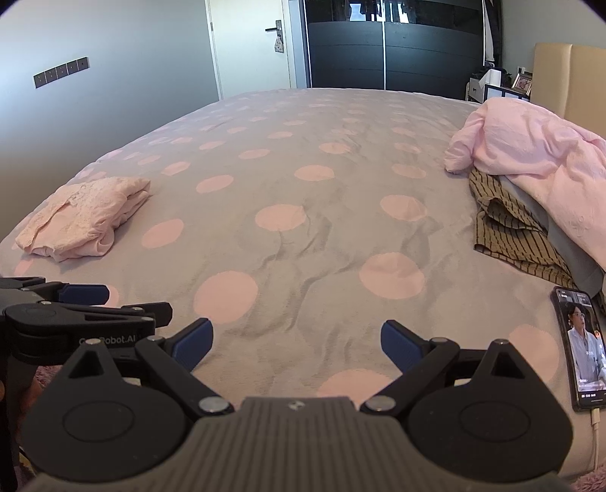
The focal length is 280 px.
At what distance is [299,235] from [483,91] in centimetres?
180.7

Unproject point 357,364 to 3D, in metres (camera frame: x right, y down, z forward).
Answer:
(0.045, 0.084, 0.207)

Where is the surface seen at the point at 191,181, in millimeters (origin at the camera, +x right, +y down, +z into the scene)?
(-207, -143, 500)

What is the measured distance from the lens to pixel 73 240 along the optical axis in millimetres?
315

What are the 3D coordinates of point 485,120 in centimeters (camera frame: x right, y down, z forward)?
(32.9, -24.0, 37.9)

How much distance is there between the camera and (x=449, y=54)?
170.1cm

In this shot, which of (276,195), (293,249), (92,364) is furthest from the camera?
(276,195)

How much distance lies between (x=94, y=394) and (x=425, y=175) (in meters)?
0.524

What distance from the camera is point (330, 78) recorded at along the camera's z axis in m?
2.218

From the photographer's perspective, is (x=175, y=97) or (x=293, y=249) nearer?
(x=293, y=249)

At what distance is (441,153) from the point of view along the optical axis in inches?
21.28

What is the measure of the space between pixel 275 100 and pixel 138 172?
0.782 m

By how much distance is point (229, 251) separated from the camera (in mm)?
323

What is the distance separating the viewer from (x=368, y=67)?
81.03 inches

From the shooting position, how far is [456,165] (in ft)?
1.421

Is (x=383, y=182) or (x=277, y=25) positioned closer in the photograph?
(x=383, y=182)

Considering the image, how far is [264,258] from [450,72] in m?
2.553

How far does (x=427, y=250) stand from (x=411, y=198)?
0.124 metres

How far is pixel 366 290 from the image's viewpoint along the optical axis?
0.262 metres

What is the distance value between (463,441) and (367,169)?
1.607 ft

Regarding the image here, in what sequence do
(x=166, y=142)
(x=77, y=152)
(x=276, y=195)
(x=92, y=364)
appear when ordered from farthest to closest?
(x=77, y=152), (x=166, y=142), (x=276, y=195), (x=92, y=364)

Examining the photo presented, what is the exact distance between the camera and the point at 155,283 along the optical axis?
288 mm

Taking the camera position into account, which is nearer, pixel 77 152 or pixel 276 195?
pixel 276 195
